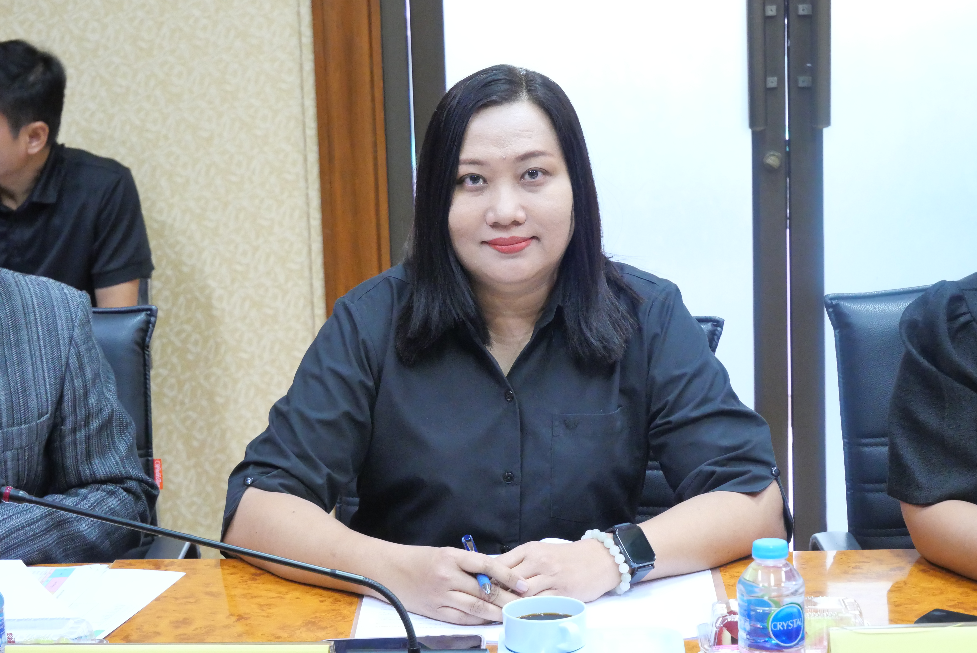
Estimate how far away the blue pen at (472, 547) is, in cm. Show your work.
Edges: (464, 535), (489, 593)
Real span parallel to the image plane ≈ 6.5 cm
Apparent span = √((489 - 464)² + (593 - 535)²) = 63 px
Focal length ≈ 2410 px
Depth = focal length · real span / apparent span = 2410 · 6.5 / 63 = 248.7 cm
